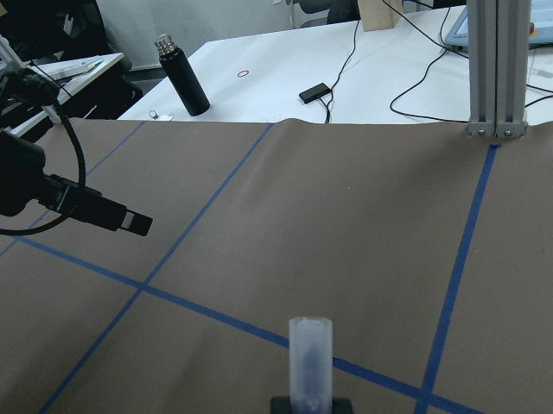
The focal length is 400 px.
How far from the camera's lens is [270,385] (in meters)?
0.41

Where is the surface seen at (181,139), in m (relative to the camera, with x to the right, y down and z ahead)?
(-0.210, -0.145, 0.874)

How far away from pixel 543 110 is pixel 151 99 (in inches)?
44.76

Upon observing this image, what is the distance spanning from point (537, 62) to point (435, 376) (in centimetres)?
74.2

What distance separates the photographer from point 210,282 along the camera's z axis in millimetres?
543

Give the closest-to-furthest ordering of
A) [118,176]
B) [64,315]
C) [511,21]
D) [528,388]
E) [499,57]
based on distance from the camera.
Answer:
1. [528,388]
2. [511,21]
3. [499,57]
4. [64,315]
5. [118,176]

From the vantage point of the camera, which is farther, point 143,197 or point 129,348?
point 143,197

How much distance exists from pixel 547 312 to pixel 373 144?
34.2cm

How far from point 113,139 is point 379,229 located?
755 millimetres

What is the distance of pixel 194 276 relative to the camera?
56.1 cm

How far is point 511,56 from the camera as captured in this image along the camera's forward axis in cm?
46.5

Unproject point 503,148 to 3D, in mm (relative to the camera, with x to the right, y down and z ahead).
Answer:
(302, -76, 530)

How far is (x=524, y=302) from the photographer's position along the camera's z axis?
384 millimetres

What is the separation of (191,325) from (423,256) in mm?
295

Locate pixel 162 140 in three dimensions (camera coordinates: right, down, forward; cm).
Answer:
(-25.9, -14.8, 90.2)

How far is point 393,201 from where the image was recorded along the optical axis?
534 millimetres

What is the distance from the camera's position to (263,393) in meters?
0.41

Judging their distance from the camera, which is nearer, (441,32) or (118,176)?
(118,176)

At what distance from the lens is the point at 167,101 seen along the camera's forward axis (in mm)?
1311

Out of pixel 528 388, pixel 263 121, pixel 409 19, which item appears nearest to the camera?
pixel 528 388

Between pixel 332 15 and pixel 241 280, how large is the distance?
1185mm

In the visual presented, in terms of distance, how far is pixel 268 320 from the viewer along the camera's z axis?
46.8 centimetres

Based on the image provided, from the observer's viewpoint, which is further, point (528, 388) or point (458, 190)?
point (458, 190)
